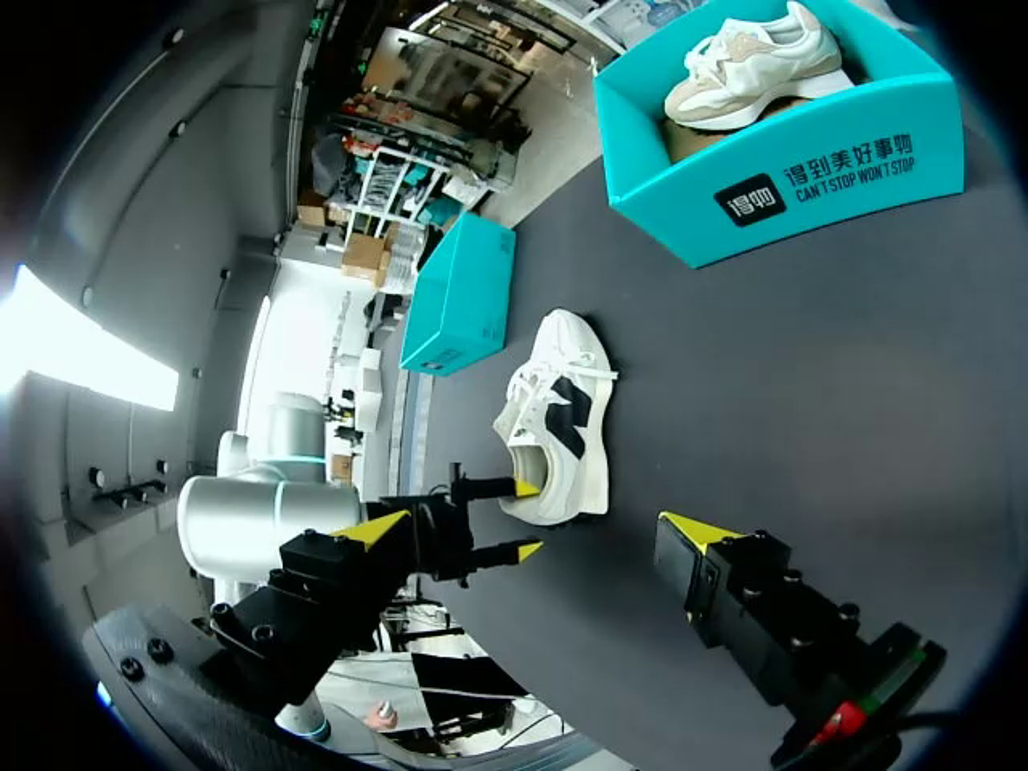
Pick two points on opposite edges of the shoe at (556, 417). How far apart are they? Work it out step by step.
Physical size ≈ 12.5 cm
Edge pixels: (500, 414), (601, 420)
Apparent size = √((601 - 500)² + (420 - 414)²) = 101 px
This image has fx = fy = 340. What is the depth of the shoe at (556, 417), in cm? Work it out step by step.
Depth = focal length × physical size / apparent size = 340 × 12.5 / 101 = 42.1 cm
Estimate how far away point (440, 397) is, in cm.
97.8
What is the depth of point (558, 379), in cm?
40.1
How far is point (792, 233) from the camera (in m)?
0.229
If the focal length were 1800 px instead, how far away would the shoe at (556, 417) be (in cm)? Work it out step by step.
Depth = focal length × physical size / apparent size = 1800 × 12.5 / 101 = 222.8 cm
